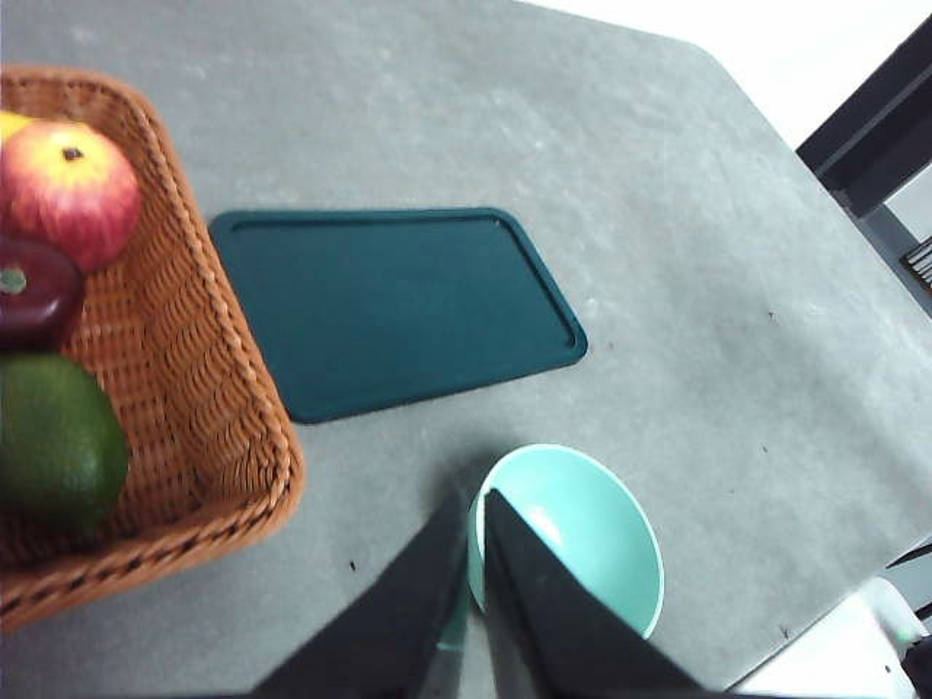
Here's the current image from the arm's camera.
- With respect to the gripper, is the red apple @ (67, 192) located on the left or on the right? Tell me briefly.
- Should be left.
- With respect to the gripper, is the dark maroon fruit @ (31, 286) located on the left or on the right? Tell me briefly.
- Should be left.
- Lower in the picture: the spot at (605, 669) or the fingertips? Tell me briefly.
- In the picture, the spot at (605, 669) appears lower than the fingertips.
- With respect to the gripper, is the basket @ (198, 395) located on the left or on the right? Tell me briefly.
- Should be left.
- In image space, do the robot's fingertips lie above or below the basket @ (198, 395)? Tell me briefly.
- In the camera image, the robot's fingertips are below the basket @ (198, 395).
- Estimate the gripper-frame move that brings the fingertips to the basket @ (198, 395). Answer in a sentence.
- The hand-frame displacement from the fingertips to the basket @ (198, 395) is 14.2 cm left, 6.9 cm down and 20.2 cm forward.
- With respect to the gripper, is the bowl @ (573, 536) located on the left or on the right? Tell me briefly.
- Should be right.
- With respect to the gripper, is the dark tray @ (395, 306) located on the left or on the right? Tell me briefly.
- Should be left.
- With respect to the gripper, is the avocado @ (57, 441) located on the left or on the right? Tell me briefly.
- Should be left.
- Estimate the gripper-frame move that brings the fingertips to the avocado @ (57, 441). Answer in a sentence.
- The fingertips will meet the avocado @ (57, 441) after a gripper-frame move of 17.3 cm left, 6.0 cm down and 13.8 cm forward.
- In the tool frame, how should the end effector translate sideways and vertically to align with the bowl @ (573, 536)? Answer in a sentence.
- To center the bowl @ (573, 536) on the tool axis, the gripper moves 5.9 cm right and 18.1 cm down.
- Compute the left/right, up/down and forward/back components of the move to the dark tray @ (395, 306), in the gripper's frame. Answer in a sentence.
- Move the gripper 5.9 cm left, 6.4 cm down and 34.4 cm forward.
